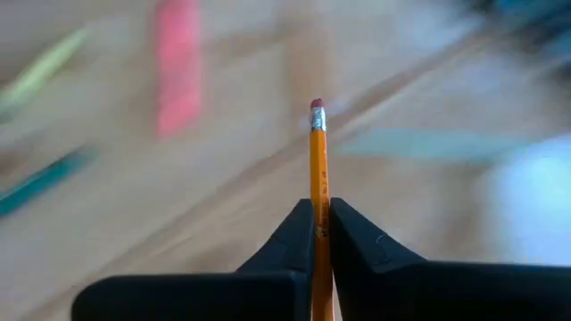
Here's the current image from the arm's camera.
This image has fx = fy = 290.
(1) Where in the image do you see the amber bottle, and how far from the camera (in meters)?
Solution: No amber bottle visible
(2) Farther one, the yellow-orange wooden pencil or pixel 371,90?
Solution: pixel 371,90
